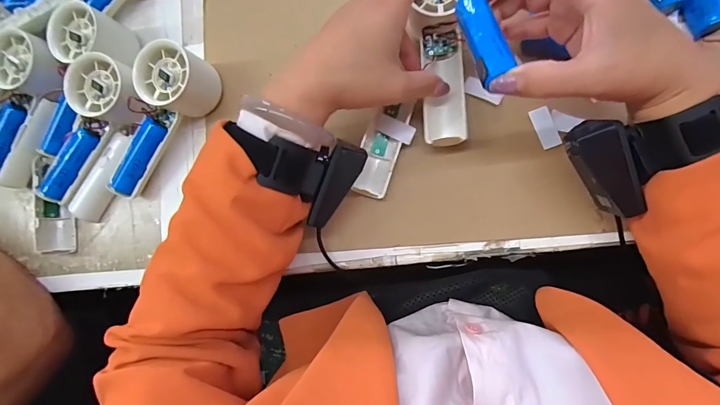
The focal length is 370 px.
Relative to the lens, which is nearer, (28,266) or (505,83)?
(505,83)

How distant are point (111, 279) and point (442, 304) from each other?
40.1cm

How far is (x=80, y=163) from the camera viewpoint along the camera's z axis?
1.170 feet

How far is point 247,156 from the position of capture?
0.24 metres

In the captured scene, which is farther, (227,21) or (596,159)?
(227,21)

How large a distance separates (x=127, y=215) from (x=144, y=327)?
0.17 meters

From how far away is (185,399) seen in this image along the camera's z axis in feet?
0.74

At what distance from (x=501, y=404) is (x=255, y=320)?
0.18m

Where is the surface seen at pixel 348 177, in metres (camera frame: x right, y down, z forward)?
(-0.009, -0.020, 0.291)

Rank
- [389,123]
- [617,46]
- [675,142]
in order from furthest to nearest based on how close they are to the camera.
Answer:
1. [389,123]
2. [675,142]
3. [617,46]

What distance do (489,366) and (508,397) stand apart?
19 millimetres

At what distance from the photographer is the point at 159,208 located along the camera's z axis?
368 millimetres

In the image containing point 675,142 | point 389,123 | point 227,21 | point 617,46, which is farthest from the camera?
point 227,21

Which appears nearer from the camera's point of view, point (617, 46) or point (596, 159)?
point (617, 46)

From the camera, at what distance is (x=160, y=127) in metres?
0.35

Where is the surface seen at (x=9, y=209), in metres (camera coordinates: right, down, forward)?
(-0.381, 0.008, 0.401)

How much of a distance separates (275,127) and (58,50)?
267 mm

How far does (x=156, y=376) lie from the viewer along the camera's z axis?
0.698 feet

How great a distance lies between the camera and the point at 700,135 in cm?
22.1

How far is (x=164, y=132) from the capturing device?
35.0 centimetres

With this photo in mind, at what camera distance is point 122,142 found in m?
0.37

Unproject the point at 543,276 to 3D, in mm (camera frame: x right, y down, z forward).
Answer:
(196, 79, 394)

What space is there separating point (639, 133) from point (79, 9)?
47.4 cm
